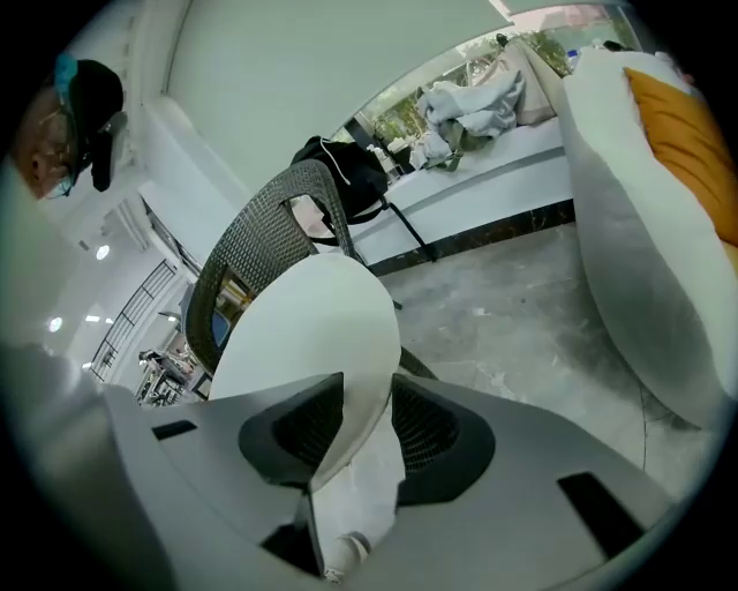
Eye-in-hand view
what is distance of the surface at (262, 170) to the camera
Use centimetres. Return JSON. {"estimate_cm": 91}
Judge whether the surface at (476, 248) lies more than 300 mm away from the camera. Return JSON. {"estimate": true}
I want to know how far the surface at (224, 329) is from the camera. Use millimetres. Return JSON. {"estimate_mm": 910}
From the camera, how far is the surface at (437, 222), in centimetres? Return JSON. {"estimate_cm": 66}
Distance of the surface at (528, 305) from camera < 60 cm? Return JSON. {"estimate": true}
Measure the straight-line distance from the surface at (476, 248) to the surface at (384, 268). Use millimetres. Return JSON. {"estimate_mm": 492}
